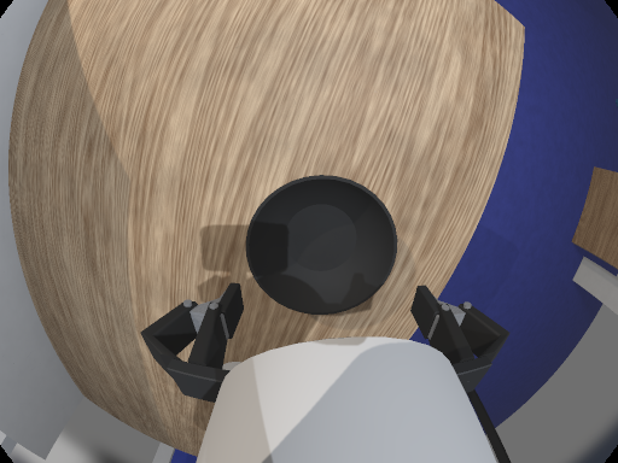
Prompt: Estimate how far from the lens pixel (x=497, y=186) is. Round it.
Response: 85 cm.

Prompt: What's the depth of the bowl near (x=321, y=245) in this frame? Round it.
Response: 23 cm.

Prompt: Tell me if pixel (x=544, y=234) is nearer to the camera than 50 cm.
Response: No.

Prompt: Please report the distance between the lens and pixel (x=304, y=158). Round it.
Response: 21 cm.

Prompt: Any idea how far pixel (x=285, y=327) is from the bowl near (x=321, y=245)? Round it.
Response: 12 cm.

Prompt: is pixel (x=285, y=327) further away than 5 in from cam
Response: Yes.

